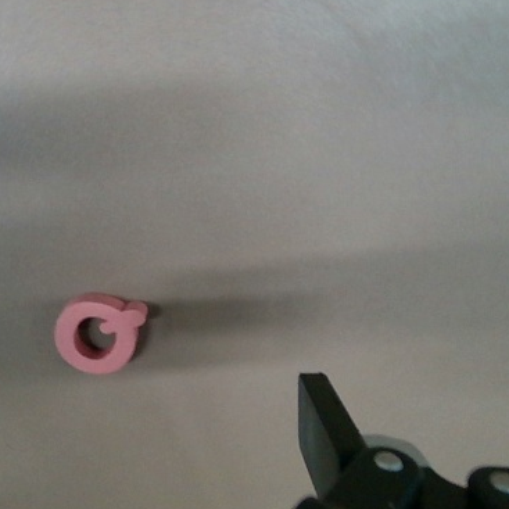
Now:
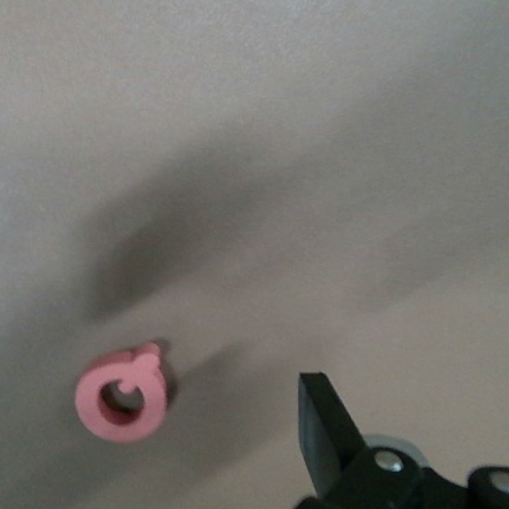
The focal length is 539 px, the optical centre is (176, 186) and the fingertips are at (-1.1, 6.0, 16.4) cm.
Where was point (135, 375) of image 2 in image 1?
[118, 321]
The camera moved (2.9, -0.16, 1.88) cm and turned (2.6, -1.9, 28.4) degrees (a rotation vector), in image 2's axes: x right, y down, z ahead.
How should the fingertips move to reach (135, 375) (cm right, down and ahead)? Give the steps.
Match in image 1: (118, 321)
Lens distortion: small
With the camera's turn undone = (118, 321) rotated by (-2.6, 1.9, -28.4) degrees = (213, 353)
Shift in x = 213 - 135 = 78 px
Pixels from centre = 213 - 176 = 37 px
Depth = (focal length * move right - pixels from centre * move ahead) / shift = (539 * 2.9 - 37 * 1.88) / 78 = (1563.1 - 69.56) / 78 = 1493.54 / 78 = 19.1 cm
Right of the camera = (x - centre x) * depth / focal length = (135 - 176) * 19.1 / 539 = -1.5 cm
Down from the camera = (y - centre y) * depth / focal length = (375 - 186) * 19.1 / 539 = 6.7 cm
From the fingertips = (right, down, depth) - fingertips = (-1.5, 6.7, 19.1) - (-1.1, 6.0, 16.4) = (-0.4, 0.7, 2.7) cm
Is that point where the fingertips would close? no
